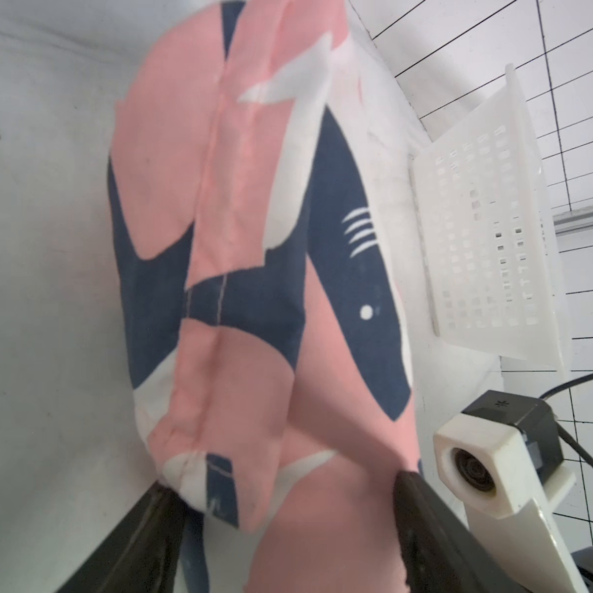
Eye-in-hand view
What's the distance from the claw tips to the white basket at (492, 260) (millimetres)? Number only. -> 384
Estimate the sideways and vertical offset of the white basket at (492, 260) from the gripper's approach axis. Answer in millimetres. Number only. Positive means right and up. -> (251, -48)
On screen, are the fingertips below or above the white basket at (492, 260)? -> below
